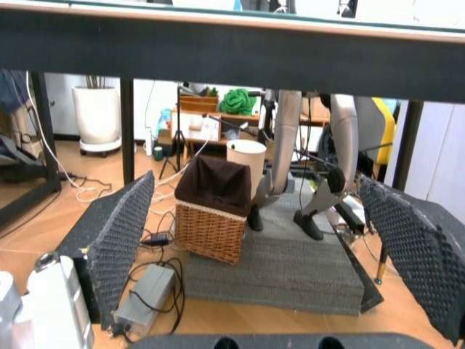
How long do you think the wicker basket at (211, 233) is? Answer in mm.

287

